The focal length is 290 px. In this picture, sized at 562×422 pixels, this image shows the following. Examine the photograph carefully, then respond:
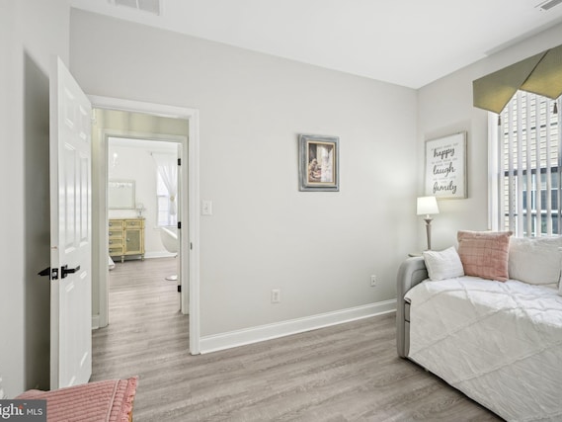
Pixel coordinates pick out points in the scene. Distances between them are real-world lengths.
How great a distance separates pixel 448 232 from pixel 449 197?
398 millimetres

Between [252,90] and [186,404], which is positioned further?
[252,90]

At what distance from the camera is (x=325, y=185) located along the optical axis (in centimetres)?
308

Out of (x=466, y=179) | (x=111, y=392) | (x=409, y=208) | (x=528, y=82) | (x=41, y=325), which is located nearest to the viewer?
(x=111, y=392)

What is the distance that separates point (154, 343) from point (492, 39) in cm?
411

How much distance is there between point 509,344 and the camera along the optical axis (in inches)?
63.6

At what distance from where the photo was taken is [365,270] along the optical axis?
3.32 m

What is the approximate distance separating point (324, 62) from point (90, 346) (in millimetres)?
3206

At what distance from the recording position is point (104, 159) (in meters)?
3.23

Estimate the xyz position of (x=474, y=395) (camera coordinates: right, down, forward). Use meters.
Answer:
(1.21, 1.15, 1.77)

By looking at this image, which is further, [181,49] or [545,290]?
[181,49]

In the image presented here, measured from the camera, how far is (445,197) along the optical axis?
322cm

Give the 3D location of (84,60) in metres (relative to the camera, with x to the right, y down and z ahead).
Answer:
(-1.47, -1.13, 2.27)

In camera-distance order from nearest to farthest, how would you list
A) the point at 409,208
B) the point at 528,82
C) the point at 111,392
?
the point at 111,392, the point at 528,82, the point at 409,208

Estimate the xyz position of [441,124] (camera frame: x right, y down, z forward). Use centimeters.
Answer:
(186, -101, 330)

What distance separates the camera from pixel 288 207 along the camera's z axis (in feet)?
9.60

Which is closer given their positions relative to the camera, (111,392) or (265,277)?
(111,392)

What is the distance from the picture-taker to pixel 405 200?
3553mm

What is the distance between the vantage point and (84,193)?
2.07m

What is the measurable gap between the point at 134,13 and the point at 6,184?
1.66 m

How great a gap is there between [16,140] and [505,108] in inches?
145

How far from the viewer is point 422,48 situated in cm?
269

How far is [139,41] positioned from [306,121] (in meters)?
1.58
